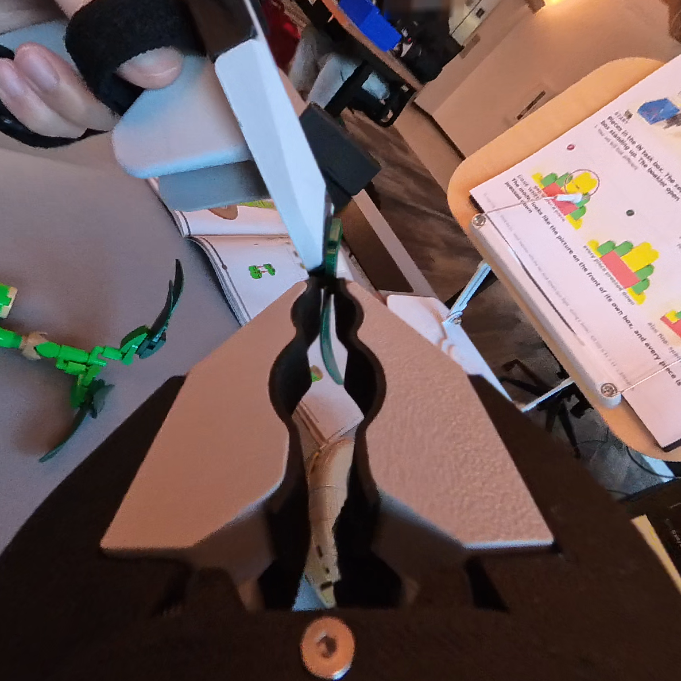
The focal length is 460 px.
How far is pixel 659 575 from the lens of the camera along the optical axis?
6.2 cm

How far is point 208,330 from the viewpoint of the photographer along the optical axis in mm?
316

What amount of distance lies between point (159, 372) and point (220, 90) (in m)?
0.176

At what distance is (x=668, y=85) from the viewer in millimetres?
424

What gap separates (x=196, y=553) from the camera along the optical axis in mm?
64

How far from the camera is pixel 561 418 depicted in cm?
259.9

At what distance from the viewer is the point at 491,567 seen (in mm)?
63

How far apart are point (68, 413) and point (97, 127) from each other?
0.429 ft

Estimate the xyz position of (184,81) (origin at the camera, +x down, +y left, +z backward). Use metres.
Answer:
(-0.081, 0.049, -0.140)

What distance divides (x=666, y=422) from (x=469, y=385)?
1.224 ft

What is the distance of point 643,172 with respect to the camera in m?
0.420

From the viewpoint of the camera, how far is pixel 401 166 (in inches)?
171.88

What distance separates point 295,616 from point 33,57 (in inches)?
7.58

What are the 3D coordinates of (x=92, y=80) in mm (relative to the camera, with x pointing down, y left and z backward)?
(-79, 75, -136)

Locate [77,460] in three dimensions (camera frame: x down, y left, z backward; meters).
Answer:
(0.054, 0.120, -0.211)

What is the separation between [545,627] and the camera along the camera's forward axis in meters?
0.057
